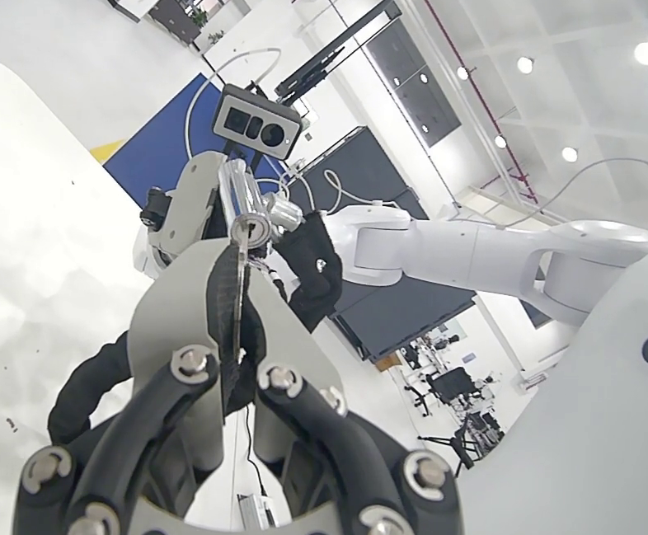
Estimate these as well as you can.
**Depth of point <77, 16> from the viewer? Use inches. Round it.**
approx. 127 inches

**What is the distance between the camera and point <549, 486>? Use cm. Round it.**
approx. 35 centimeters

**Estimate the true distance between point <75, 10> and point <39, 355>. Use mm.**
approx. 4450 millimeters

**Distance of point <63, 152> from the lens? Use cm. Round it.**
approx. 57 centimeters

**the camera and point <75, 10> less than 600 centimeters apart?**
yes

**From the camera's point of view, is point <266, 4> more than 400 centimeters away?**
yes

